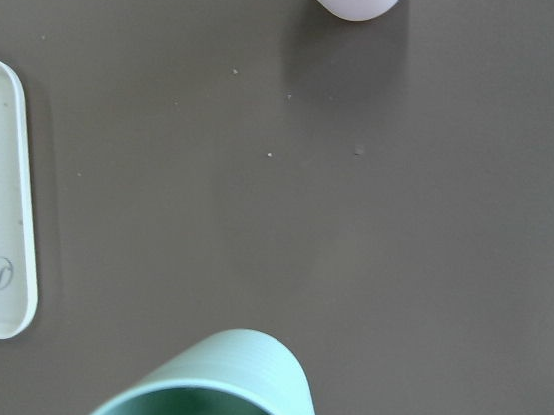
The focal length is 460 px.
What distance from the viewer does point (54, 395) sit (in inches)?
14.43

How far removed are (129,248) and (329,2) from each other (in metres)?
0.218

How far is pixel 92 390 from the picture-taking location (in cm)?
35.5

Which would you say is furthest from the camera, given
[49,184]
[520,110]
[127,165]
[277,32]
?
[49,184]

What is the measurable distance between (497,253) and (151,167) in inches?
9.22

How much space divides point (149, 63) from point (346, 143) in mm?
155

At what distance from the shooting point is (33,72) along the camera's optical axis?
36.1 centimetres

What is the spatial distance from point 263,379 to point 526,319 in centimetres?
17.9

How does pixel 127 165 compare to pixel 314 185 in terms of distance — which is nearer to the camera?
pixel 314 185

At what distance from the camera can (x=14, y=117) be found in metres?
0.366

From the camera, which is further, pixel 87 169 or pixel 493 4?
pixel 87 169

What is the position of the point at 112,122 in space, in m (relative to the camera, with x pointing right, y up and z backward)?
(-0.122, 0.063, -0.341)

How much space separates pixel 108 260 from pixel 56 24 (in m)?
0.186

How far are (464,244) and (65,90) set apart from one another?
30.5 centimetres

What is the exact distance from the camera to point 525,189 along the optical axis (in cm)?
26.1

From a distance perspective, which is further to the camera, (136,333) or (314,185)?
(136,333)

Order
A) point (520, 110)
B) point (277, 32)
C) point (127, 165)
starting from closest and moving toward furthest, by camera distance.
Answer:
point (520, 110) → point (277, 32) → point (127, 165)

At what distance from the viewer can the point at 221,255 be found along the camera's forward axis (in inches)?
12.54

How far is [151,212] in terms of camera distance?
1.095 feet

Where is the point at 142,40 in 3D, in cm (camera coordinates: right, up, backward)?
(-9.7, 12.1, -33.0)

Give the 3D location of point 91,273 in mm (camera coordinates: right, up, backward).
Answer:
(-141, -50, -351)

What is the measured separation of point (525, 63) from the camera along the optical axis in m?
0.258

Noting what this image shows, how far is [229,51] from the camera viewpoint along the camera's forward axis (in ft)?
1.019
